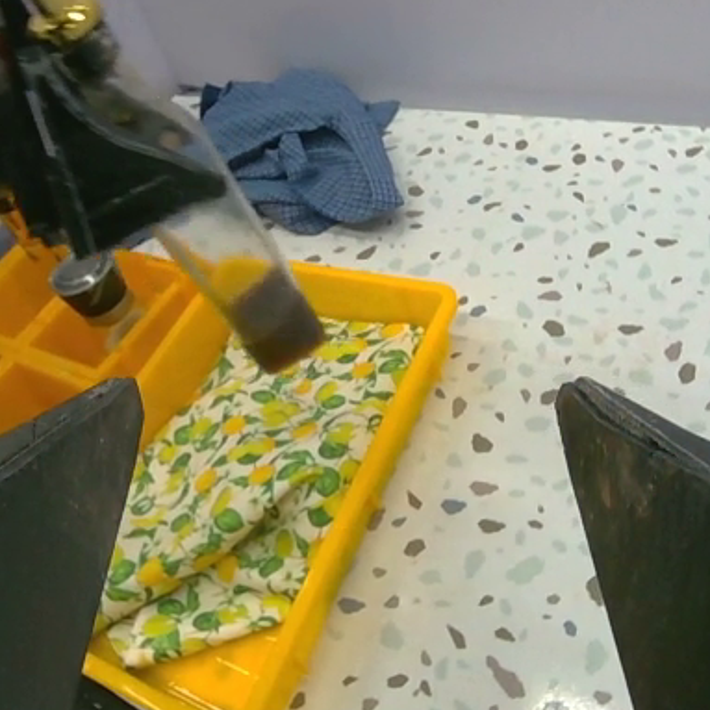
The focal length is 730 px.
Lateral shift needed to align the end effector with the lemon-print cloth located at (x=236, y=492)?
Left 8.3 cm
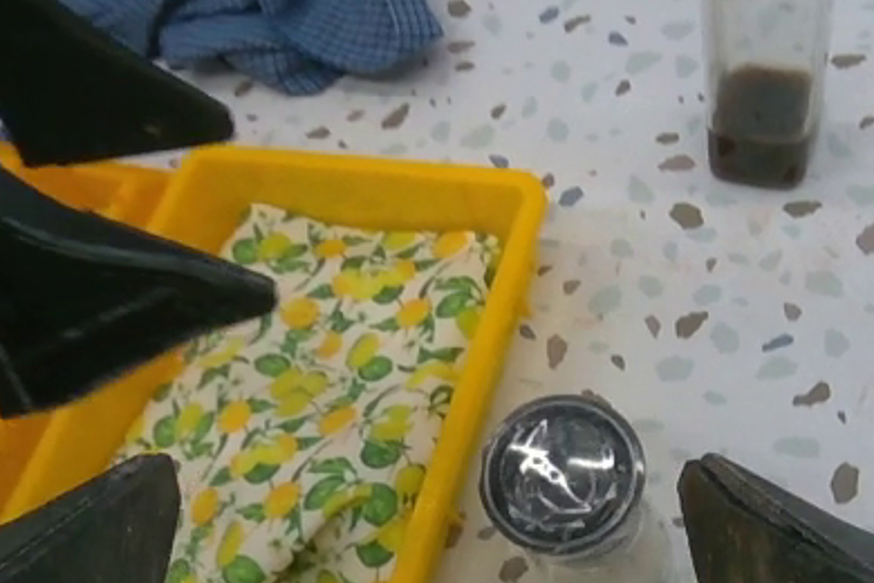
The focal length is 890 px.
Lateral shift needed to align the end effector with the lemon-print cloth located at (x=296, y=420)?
Left 7.3 cm
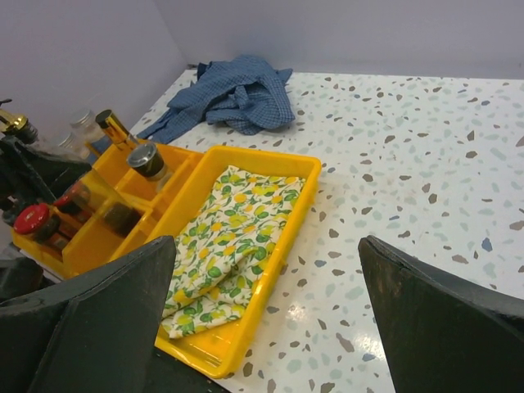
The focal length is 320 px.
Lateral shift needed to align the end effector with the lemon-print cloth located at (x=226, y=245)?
Left 6.6 cm
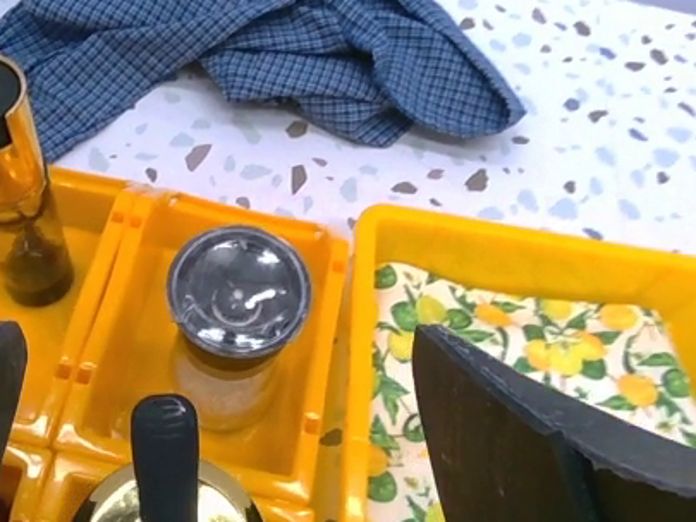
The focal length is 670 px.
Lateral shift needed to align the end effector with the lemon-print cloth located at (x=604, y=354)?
Right 22.7 cm
